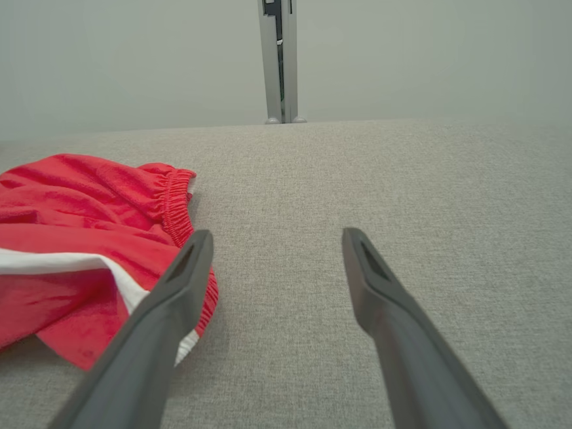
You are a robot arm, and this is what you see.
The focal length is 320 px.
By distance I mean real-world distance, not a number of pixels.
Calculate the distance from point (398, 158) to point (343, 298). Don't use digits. one hundred ninety-seven millimetres
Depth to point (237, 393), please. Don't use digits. one hundred seventy-three millimetres
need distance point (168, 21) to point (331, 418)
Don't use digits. eight hundred nine millimetres
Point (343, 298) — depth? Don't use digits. two hundred thirteen millimetres
